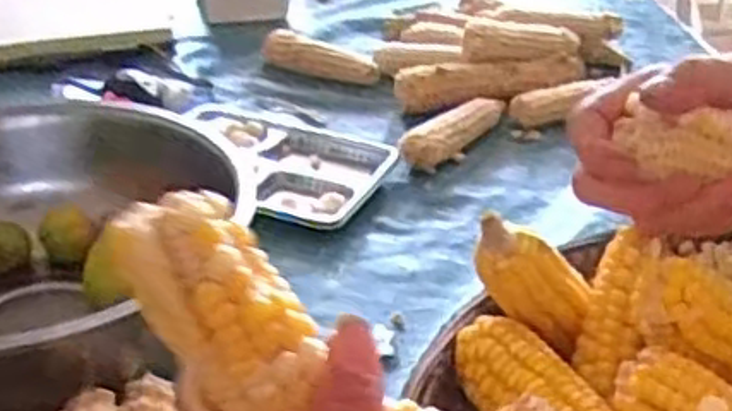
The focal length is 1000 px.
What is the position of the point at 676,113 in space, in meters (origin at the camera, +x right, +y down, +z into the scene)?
(0.132, -0.039, 0.413)

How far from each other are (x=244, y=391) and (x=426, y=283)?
0.308 m

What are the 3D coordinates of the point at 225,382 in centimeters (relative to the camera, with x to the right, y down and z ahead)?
(-3.8, 4.9, 27.9)

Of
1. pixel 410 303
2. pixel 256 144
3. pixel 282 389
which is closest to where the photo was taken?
pixel 282 389

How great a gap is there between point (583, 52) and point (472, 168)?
0.658 ft

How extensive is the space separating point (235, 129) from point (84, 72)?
139mm

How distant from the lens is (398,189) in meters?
0.666

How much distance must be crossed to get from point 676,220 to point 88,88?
0.472 meters

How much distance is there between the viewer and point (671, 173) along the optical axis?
1.402 feet

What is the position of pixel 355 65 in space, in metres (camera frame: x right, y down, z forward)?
(-0.007, -0.111, 0.803)

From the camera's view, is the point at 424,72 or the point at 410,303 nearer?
the point at 410,303

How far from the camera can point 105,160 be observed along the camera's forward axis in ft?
1.784

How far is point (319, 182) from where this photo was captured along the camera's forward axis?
651mm

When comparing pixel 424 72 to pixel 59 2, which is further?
pixel 59 2

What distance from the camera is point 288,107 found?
78.1cm

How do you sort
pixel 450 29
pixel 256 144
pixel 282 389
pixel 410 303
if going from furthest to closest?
pixel 450 29 > pixel 256 144 > pixel 410 303 > pixel 282 389

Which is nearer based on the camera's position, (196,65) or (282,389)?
(282,389)

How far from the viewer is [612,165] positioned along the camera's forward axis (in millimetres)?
434

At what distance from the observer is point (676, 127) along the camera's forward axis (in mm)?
424

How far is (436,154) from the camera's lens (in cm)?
68.6

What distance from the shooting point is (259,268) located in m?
0.281

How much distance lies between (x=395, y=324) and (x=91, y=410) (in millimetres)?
174
